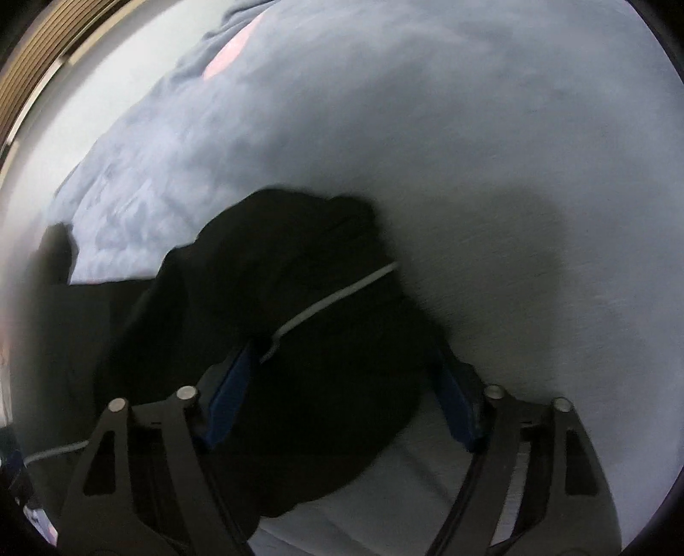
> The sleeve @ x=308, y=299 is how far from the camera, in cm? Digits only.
9.7
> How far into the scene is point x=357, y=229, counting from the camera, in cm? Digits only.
10.0
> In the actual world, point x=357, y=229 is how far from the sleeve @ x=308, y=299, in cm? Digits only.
3.2
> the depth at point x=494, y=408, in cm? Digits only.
6.0
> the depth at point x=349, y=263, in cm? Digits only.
9.8
